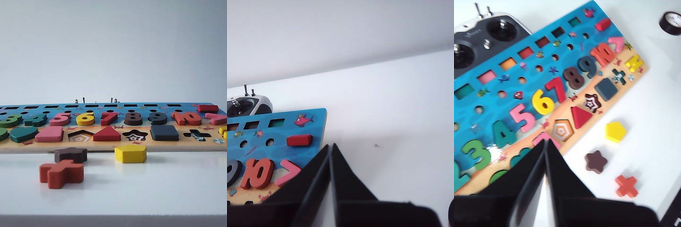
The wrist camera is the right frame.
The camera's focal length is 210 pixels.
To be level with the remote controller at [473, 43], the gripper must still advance 9.3 in.
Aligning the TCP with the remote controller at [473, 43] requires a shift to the left.
